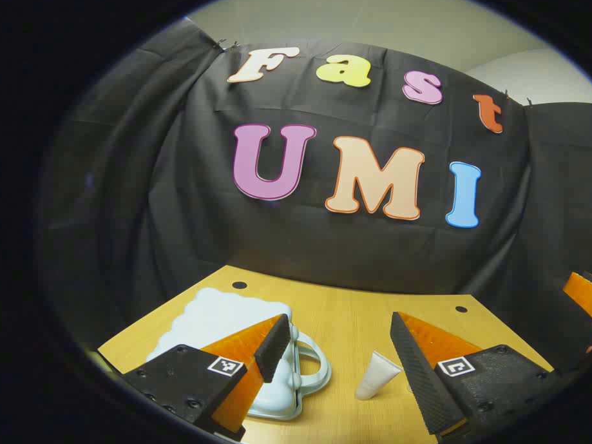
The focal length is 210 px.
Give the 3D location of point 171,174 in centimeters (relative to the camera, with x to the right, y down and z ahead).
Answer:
(-57.4, -23.5, 78.8)

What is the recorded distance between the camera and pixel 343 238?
28.77 inches

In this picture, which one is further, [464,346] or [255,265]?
[255,265]

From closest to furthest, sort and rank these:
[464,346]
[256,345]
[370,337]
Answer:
[464,346]
[256,345]
[370,337]

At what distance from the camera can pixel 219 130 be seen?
73.4 centimetres

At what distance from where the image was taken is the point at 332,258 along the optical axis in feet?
2.474

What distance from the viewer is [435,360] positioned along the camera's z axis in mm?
60

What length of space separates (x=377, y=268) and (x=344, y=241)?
0.180 metres

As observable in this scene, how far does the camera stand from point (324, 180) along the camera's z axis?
704mm

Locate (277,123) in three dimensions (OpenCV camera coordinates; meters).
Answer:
(-0.086, -0.416, 0.694)

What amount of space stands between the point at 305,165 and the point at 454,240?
66.4cm

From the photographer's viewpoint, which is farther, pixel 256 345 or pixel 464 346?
pixel 256 345

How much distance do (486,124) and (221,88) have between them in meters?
1.197

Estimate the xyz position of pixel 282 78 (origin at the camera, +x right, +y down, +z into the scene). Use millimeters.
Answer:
(-98, -656, 652)

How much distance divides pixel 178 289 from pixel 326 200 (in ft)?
2.729

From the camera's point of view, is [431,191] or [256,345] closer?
[256,345]

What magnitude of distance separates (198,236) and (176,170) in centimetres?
34.5

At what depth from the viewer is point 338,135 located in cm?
66.5

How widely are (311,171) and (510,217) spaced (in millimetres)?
904

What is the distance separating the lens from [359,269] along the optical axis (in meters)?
0.740

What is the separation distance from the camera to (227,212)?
0.798m

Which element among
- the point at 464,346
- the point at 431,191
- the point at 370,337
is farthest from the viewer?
the point at 431,191

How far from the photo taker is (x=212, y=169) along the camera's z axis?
77.0cm
